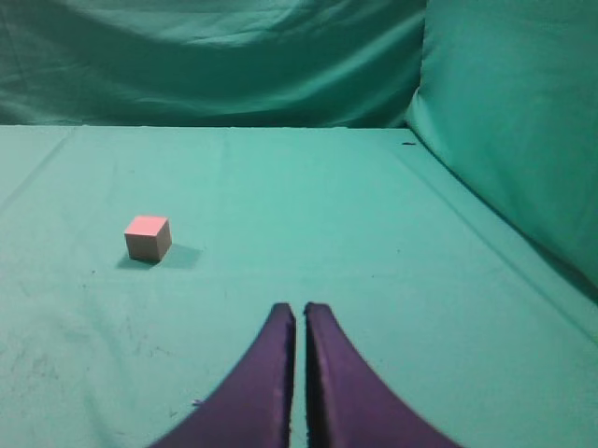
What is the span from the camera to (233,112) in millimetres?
660

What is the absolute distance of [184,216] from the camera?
1.381ft

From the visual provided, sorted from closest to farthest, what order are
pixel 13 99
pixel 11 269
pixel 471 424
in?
1. pixel 471 424
2. pixel 11 269
3. pixel 13 99

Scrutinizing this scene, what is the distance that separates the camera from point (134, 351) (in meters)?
0.298

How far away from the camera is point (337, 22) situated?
2.021 feet

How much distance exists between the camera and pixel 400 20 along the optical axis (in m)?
0.627

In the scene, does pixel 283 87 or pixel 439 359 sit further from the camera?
pixel 283 87

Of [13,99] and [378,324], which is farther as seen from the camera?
[13,99]

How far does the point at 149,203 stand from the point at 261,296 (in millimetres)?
169

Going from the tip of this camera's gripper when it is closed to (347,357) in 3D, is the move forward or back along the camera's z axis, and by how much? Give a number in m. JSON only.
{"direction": "back", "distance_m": 0.033}

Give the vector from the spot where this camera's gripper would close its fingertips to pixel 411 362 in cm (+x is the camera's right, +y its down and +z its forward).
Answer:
(7.2, 7.4, 17.3)

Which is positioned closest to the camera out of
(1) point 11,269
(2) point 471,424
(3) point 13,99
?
(2) point 471,424

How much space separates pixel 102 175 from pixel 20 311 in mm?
188

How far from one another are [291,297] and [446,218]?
0.572 feet

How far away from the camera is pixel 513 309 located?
333mm

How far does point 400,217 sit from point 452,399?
0.608 feet

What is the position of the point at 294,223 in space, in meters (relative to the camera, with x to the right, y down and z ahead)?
(-0.006, 0.015, 0.416)

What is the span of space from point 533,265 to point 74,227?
391 mm

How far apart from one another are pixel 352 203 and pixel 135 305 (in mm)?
217

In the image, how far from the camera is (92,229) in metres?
0.404

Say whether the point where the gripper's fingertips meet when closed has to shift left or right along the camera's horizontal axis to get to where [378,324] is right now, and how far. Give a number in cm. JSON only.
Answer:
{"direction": "right", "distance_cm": 5.5}

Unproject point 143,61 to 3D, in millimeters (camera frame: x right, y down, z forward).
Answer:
(-207, -192, 607)

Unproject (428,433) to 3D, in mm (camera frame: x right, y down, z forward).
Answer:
(18, 31, 64)

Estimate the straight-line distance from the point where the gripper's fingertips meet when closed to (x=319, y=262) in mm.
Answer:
253

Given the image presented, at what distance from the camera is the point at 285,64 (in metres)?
0.635

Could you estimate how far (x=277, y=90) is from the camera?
2.135ft
